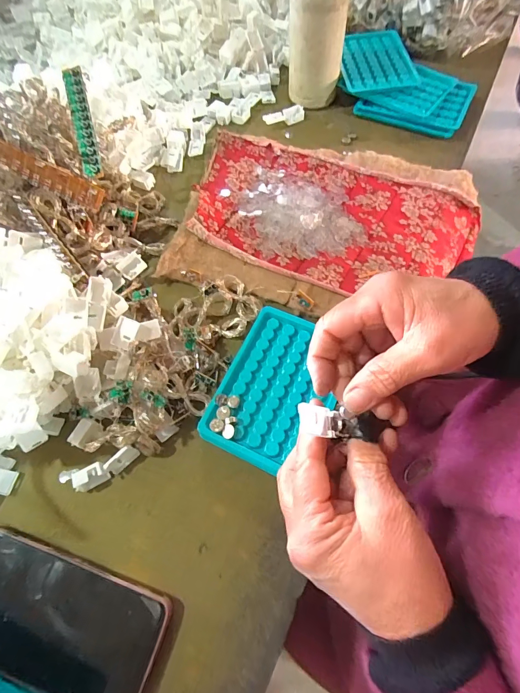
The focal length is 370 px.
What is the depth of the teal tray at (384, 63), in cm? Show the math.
Endpoints: (340, 72), (417, 72)
Actual size ≈ 10.5 cm
Size in pixels = 417 − 340 = 77 px
Distance from the camera = focal length × actual size / size in pixels = 370 × 10.5 / 77 = 50.5 cm
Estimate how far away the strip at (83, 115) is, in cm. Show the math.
Endpoints: (71, 68), (94, 177)
Actual size ≈ 11.9 cm
Size in pixels = √((94 − 71)² + (177 − 68)²) = 111 px
Distance from the camera = focal length × actual size / size in pixels = 370 × 11.9 / 111 = 39.7 cm
